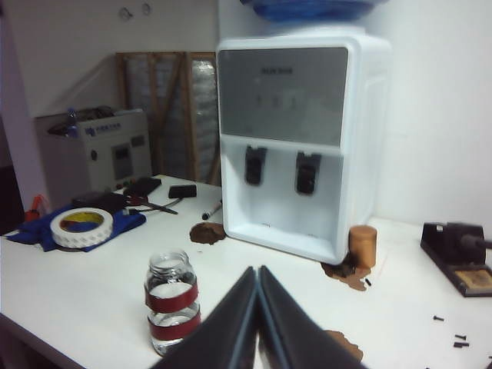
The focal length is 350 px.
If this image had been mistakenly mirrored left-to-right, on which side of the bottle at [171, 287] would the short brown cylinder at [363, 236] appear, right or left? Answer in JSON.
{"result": "left"}
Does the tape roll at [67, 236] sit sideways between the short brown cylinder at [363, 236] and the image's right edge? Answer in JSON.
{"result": "no"}
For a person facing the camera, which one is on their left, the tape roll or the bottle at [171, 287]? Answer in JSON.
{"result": "the bottle"}
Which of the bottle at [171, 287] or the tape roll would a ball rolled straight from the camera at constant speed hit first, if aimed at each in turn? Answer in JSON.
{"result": "the bottle"}
